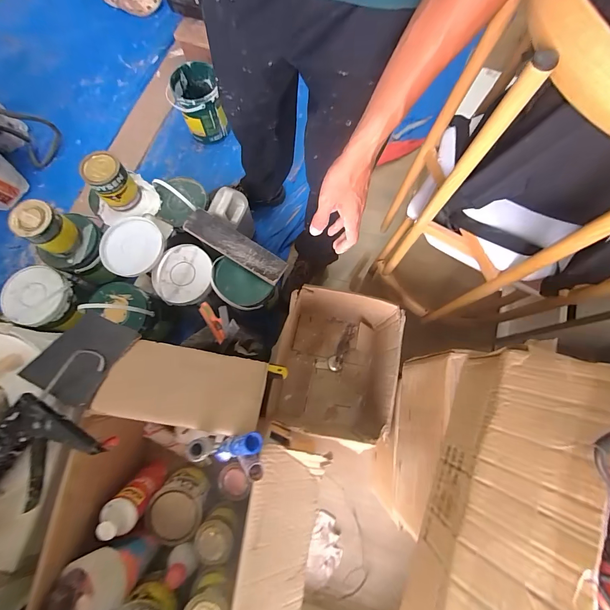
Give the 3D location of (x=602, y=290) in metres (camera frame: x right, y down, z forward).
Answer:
(0.511, -0.024, 0.561)

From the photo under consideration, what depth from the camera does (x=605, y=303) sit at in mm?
779

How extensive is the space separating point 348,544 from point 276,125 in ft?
3.85

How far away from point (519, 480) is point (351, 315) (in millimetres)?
713

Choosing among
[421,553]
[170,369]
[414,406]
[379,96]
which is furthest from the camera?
[414,406]

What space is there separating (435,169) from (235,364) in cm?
56.8

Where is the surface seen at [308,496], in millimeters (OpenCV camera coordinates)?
(5, 334, 551)

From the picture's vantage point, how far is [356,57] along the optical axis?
1.454 ft

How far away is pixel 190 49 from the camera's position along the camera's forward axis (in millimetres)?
1203

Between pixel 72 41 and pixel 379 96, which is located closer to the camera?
pixel 379 96

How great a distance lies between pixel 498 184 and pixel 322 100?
0.31m

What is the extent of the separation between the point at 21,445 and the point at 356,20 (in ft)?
2.55

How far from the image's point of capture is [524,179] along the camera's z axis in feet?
1.64

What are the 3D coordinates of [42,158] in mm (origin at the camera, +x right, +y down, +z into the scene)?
(-1069, -595, 1248)

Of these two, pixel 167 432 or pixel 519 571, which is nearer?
pixel 519 571

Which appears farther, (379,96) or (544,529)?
(379,96)

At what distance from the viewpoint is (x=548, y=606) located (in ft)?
0.94

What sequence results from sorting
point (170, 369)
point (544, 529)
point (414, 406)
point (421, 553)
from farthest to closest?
point (414, 406) > point (170, 369) > point (421, 553) > point (544, 529)

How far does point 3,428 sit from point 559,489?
2.376ft

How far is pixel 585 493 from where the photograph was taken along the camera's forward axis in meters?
0.29

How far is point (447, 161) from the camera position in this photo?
0.63 m

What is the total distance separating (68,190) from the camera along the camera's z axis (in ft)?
3.96

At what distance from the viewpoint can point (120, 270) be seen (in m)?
0.85
